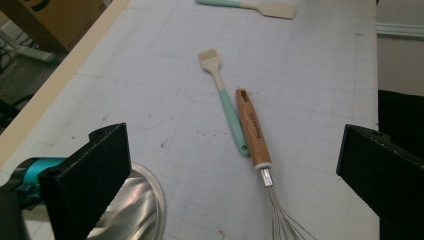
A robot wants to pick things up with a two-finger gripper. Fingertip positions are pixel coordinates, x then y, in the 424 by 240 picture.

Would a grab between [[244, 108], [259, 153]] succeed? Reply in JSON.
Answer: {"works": false, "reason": "too_narrow"}

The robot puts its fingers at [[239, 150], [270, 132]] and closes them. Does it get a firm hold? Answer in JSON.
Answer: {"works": true}

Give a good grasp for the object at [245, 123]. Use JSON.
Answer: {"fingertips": [[237, 145], [272, 137]]}

